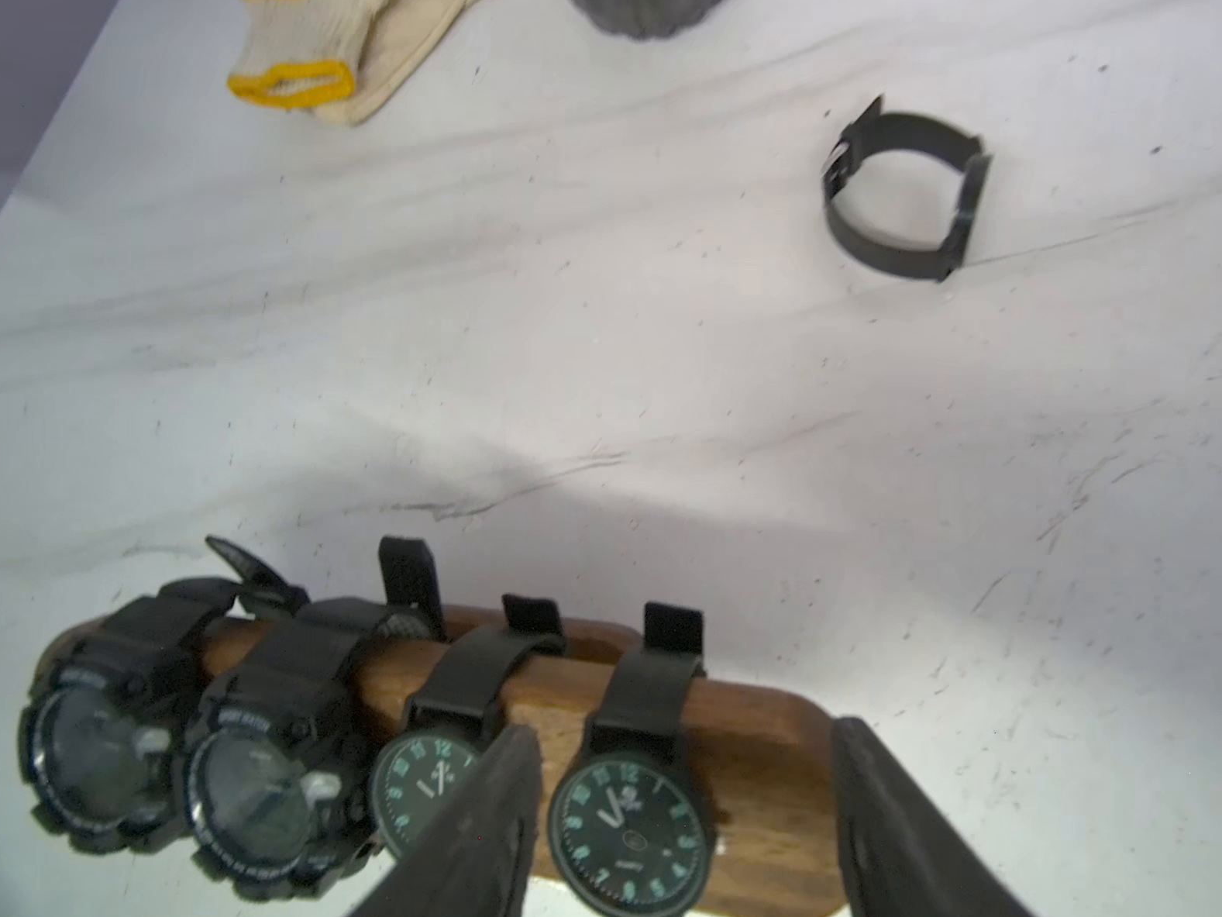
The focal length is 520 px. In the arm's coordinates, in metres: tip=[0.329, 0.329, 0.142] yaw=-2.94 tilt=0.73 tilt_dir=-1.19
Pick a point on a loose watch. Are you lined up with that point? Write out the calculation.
Loose watch: pixel (903, 196)
Where the gripper would land, going straight down: (705, 708)
Gap right in the image ≈ 0.084 m
Gap up in the image ≈ 0.190 m
Image right, in the arm's axes = (cos(yaw), sin(yaw)) = (cos(-2.94), sin(-2.94)) = (-0.980, -0.200)
Image up, in the arm's axes = (-sin(yaw), cos(yaw)) = (0.200, -0.980)
Move = gap right * image right + gap up * image up = 0.084 * (-0.980, -0.200) + 0.190 * (0.200, -0.980) = (-0.044, -0.203) m
New position = tip + move = (0.329, 0.329) + (-0.044, -0.203) = (0.285, 0.126) m
Length of the move = sqrt((-0.044)^2 + (-0.203)^2) = 0.208 m
Lined up (within 0.02 m)? 0.208 >= 0.02, so no
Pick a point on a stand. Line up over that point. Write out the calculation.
Stand: pixel (756, 723)
Where the gripper would land, going straight down: (705, 708)
Gap right in the image ≈ 0.013 m
Gap up in the image ≈ -0.003 m
Image right, in the arm's axes = (cos(yaw), sin(yaw)) = (cos(-2.94), sin(-2.94)) = (-0.980, -0.200)
Image up, in the arm's axes = (-sin(yaw), cos(yaw)) = (0.200, -0.980)
Move = gap right * image right + gap up * image up = 0.013 * (-0.980, -0.200) + (-0.003) * (0.200, -0.980) = (-0.013, 0.000) m
New position = tip + move = (0.329, 0.329) + (-0.013, 0.000) = (0.316, 0.329) m
Length of the move = sqrt((-0.013)^2 + 0.000^2) = 0.013 m
Lined up before moving (within 0.02 m)? 0.013 < 0.02, so yes
